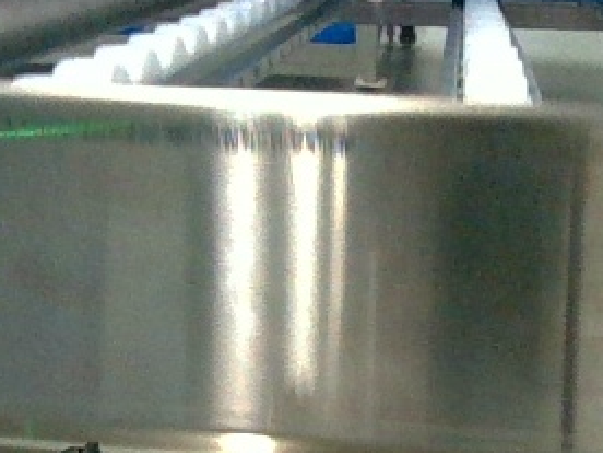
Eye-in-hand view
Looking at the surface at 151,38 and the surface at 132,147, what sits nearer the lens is the surface at 132,147.
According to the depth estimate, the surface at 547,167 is 16.4 cm from the camera.
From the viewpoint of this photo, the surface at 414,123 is 16.6 cm away.
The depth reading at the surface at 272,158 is 17.3 cm.
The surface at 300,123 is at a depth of 17.0 cm.
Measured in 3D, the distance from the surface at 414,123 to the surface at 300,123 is 2.2 cm.
